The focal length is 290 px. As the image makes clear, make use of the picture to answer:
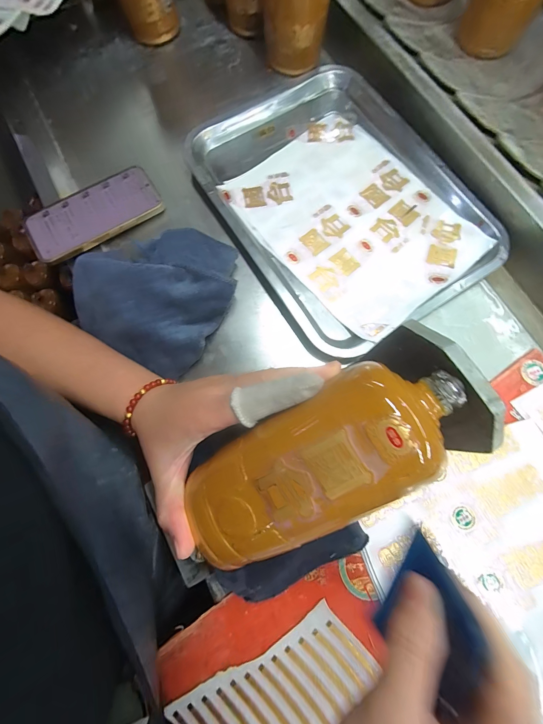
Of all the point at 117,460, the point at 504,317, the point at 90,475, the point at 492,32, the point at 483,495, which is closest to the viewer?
the point at 90,475

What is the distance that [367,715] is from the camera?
135mm

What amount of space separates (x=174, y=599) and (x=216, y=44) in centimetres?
77.3

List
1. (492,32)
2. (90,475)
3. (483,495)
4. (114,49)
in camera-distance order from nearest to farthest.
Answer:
(90,475)
(483,495)
(492,32)
(114,49)

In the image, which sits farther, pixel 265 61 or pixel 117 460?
pixel 265 61

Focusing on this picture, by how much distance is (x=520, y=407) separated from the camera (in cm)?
29.3

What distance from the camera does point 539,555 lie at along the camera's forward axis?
253 millimetres

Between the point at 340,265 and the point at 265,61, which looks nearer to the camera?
the point at 340,265

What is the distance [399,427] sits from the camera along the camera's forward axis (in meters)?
0.15

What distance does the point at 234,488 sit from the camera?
17.5 centimetres

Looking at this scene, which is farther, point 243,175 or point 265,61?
point 265,61

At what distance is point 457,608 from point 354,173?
0.43 m

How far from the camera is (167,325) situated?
28.8cm

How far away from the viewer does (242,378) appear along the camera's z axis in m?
0.21

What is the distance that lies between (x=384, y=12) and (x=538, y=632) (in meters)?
0.73

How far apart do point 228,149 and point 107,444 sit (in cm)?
38.6

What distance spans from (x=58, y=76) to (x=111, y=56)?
86 mm

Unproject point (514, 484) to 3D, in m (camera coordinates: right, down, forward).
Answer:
(0.229, 0.115, 0.270)

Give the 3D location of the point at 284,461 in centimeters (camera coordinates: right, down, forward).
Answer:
(0.8, 5.7, 16.4)

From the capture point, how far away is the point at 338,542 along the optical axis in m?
0.24

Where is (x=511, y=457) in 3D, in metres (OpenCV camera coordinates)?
(0.231, 0.092, 0.276)

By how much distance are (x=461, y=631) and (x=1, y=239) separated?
4.288 feet

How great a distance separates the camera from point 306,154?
377 millimetres
